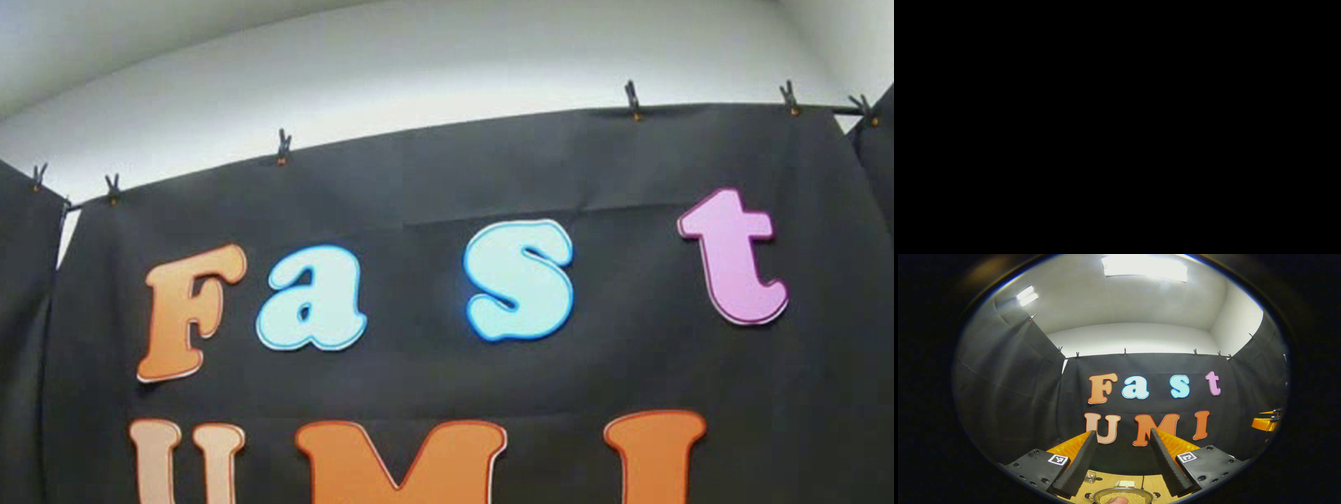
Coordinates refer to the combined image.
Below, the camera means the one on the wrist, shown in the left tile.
the spot at pixel <711, 344> depth from viewpoint:
58.7 cm
distance from camera to the spot at pixel <443, 238>:
72.5 cm
foreground pick, the spot at pixel <516, 187> vs the spot at pixel <644, 431>:
the spot at pixel <644, 431>
the spot at pixel <576, 412> depth estimate:
58.9 cm
